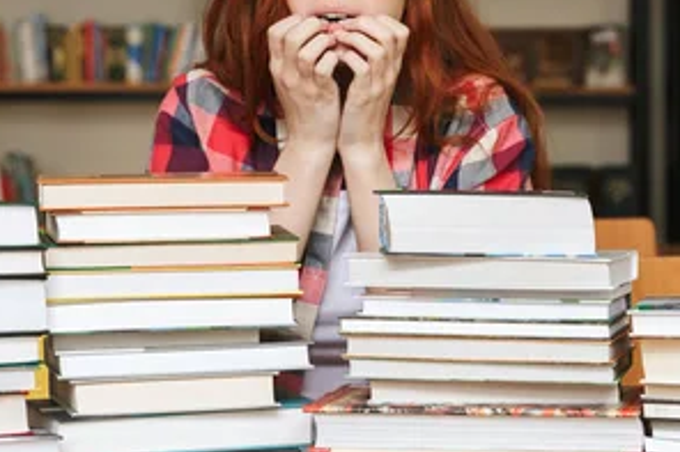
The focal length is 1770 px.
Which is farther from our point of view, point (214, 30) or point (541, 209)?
point (214, 30)

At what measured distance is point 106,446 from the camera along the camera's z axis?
128cm

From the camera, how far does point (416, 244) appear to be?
1297 millimetres

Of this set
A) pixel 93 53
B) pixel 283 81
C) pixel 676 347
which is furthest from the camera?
pixel 93 53

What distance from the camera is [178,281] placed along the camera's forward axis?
130 cm

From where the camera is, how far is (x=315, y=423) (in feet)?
4.21

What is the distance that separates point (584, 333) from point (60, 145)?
4.96m

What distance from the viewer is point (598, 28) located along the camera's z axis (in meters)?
5.91

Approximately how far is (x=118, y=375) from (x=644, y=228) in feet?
5.00

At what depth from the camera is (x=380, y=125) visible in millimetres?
1769

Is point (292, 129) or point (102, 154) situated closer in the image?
point (292, 129)

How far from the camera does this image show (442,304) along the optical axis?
1298 millimetres

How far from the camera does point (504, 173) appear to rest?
1.90m

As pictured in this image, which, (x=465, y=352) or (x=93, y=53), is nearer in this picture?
(x=465, y=352)

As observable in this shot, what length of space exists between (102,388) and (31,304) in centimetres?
8

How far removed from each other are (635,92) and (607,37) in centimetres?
21

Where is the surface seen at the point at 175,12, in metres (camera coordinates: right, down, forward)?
(-0.56, -0.73, 6.07)

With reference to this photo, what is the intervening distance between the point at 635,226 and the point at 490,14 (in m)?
3.52

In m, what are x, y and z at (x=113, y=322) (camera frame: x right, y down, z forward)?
(-0.16, 0.07, 1.28)

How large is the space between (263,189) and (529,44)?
4.70 meters

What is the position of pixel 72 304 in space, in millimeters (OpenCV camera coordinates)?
(-194, 57, 1277)

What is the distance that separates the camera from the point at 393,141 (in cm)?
185

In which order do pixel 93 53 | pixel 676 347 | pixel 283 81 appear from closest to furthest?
pixel 676 347, pixel 283 81, pixel 93 53
